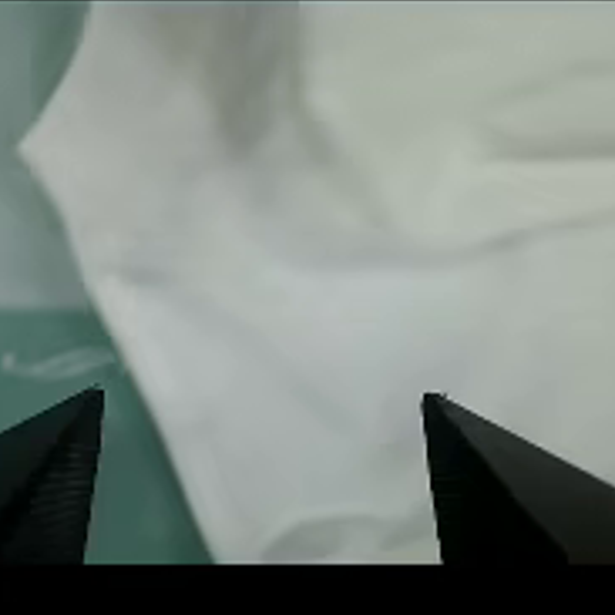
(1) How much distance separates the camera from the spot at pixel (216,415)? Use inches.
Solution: 9.6
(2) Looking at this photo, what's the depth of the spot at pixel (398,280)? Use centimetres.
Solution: 23.6
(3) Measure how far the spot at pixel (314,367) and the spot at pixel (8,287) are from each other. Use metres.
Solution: 0.091
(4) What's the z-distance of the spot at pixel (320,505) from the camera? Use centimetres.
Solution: 27.8
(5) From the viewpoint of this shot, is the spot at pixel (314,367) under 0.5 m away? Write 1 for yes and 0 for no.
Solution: 1
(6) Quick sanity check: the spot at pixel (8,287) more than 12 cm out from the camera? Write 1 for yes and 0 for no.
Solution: 1
